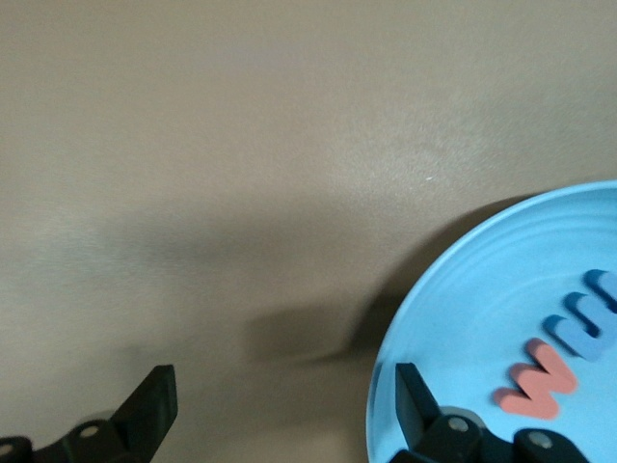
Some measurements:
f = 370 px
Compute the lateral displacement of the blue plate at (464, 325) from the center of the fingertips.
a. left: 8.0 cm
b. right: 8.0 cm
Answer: b. right: 8.0 cm
